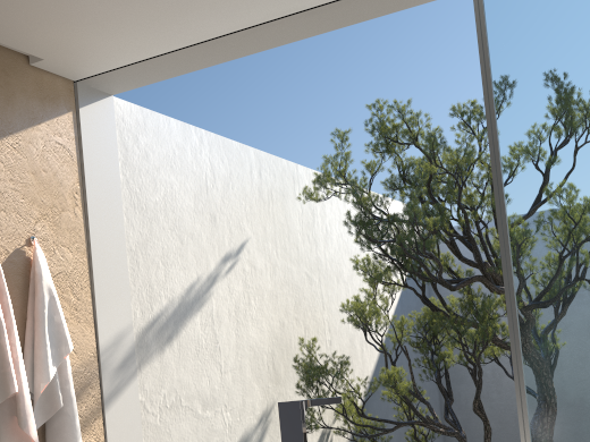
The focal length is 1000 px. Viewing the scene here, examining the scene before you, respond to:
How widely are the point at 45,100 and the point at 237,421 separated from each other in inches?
101

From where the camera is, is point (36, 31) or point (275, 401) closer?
point (36, 31)

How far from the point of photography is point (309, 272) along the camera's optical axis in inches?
322

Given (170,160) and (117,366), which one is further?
(170,160)

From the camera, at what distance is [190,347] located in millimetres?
6363

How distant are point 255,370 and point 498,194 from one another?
9.82 feet

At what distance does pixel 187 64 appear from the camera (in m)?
5.70

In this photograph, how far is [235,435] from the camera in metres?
6.68

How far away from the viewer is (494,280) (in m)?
7.31

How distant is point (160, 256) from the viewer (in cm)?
625

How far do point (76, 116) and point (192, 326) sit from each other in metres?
1.56

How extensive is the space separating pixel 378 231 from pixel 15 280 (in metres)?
2.90

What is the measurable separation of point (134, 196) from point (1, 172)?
1165mm

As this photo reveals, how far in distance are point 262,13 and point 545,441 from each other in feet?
8.05

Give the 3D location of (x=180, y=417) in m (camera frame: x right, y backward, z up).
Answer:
(-0.71, -6.13, -1.22)

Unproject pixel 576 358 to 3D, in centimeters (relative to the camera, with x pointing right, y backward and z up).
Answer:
(121, -438, -60)

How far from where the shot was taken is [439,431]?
738cm

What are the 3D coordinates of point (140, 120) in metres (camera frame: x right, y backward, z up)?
(-0.96, -6.31, 0.62)

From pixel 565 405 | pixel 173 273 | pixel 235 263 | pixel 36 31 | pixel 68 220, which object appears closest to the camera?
pixel 565 405

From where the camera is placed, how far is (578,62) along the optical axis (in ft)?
14.9

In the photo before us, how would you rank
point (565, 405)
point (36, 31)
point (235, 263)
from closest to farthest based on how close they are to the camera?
point (565, 405)
point (36, 31)
point (235, 263)

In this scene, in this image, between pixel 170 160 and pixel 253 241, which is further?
pixel 253 241

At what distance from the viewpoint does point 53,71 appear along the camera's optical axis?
556cm
